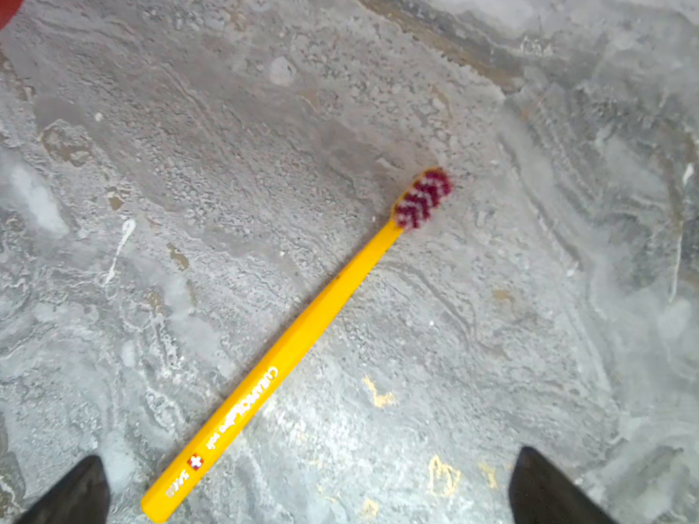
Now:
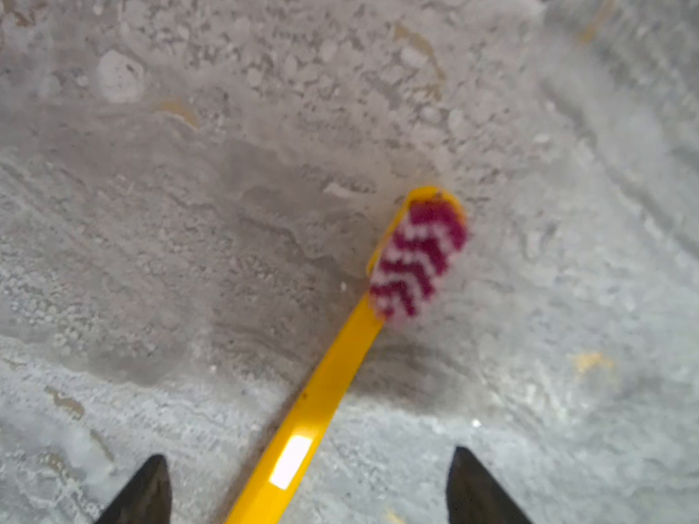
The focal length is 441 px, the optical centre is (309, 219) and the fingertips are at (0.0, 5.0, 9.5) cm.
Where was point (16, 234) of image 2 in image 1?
[188, 141]
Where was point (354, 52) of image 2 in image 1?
[409, 93]
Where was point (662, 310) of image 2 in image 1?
[542, 272]
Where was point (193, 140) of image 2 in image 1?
[312, 115]
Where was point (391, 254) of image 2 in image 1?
[411, 191]
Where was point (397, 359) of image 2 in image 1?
[394, 271]
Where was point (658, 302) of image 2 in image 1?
[540, 268]
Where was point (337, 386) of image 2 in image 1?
[357, 279]
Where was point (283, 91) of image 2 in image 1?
[368, 102]
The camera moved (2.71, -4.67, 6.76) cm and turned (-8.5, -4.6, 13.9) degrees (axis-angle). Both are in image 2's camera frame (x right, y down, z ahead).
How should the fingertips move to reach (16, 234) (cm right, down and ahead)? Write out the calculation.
In image 1: (188, 141)
Lens distortion: small
Without the rotation = (188, 141) rotated by (8.5, 4.6, -13.9) degrees = (199, 102)
Disparity in x = 199 - 16 = 183 px
Pixels from centre = 199 - 309 = -110 px
Depth = (focal length × move right - pixels from centre × move ahead) / disparity = (441 × 2.71 - (-110) × 6.76) / 183 = (1195.11 - (-743.6)) / 183 = 1938.71 / 183 = 10.6 cm
Right of the camera = (x - centre x) × depth / focal length = (16 - 309) × 10.6 / 441 = -7.0 cm
Down from the camera = (y - centre y) × depth / focal length = (234 - 219) × 10.6 / 441 = 0.4 cm
From the fingertips = (right, down, depth) - fingertips = (-7.0, 0.4, 10.6) - (0.0, 5.0, 9.5) = (-7.0, -4.6, 1.1) cm
Is that point where the fingertips would close? no
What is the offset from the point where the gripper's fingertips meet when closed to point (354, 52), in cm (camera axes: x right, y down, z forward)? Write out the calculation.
In image 1: (409, 93)
Lens distortion: small
Without the rotation = (409, 93) rotated by (8.5, 4.6, -13.9) degrees = (409, -11)
Disparity in y = -11 - 52 = -63 px
Pixels from centre = -11 - 219 = -230 px
Depth = (focal length × move down - pixels from centre × move ahead) / disparity = (441 × (-4.67) - (-230) × 6.76) / (-63) = (-2059.47 - (-1554.8)) / (-63) = -504.67 / (-63) = 8.0 cm
Right of the camera ≈ 0.8 cm
Down from the camera ≈ -2.9 cm
From the fingertips = (right, down, depth) - fingertips = (0.8, -2.9, 8.0) - (0.0, 5.0, 9.5) = (0.8, -7.9, -1.5) cm
Is that point where the fingertips would close? no
